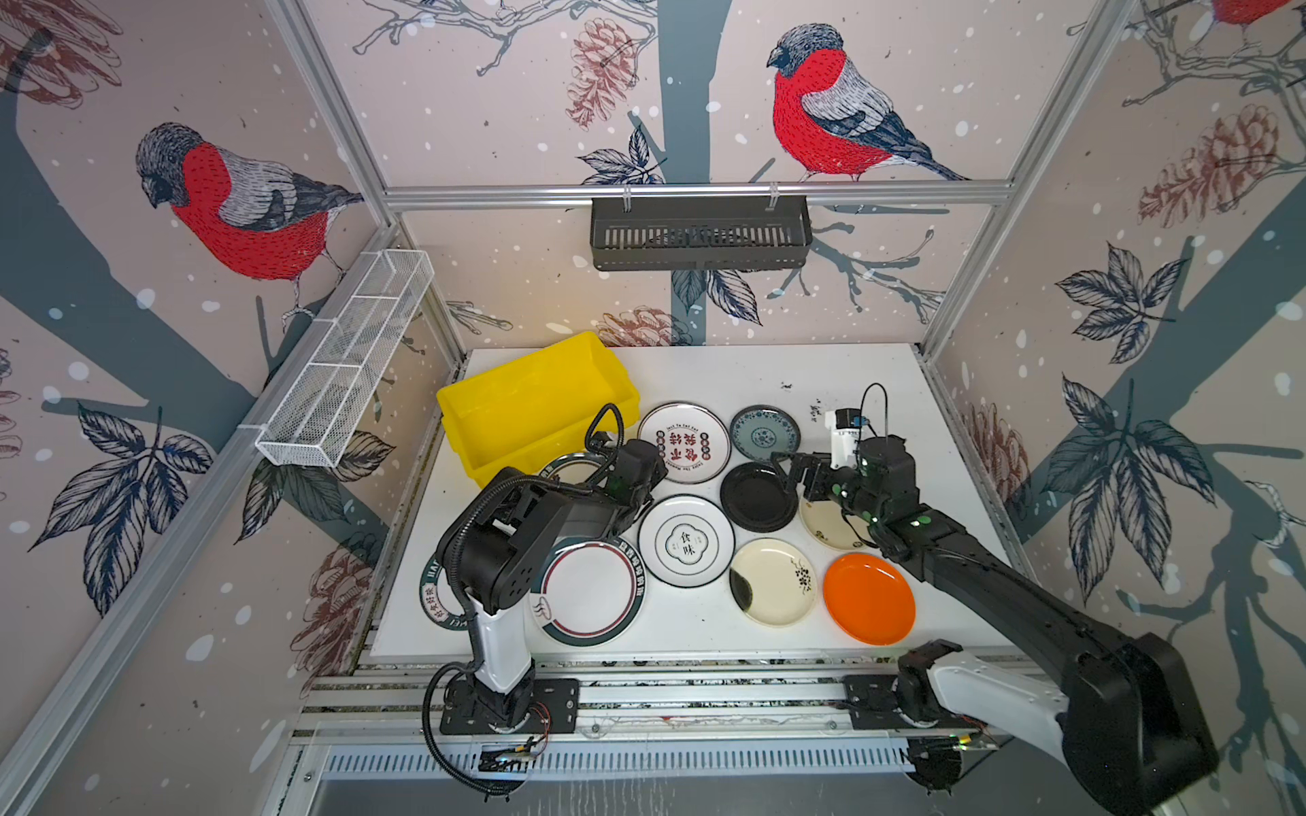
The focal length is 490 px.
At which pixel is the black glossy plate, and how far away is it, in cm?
(751, 498), 96.8 cm
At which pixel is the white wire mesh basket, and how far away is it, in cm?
(366, 317), 87.3 cm
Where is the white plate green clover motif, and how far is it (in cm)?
(685, 542), 91.2 cm
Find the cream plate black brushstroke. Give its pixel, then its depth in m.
(773, 583), 0.866 m
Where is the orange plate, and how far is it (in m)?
(871, 599), 0.839 m
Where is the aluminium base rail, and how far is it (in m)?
(364, 719), 0.740 m
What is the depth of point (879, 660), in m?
0.809
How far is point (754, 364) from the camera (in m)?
1.238
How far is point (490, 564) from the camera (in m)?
0.492
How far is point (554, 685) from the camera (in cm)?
76.1
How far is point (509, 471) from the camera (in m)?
0.557
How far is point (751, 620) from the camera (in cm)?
81.7
